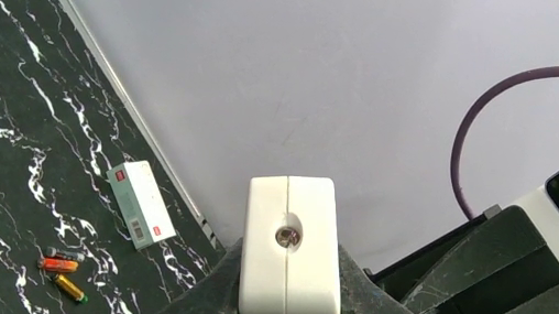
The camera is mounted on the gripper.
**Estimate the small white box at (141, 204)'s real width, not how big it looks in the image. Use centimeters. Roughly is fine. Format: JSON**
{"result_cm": 6}

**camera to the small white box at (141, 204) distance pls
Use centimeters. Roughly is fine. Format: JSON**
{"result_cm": 62}

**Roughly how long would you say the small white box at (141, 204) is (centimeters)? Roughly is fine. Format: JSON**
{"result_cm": 11}

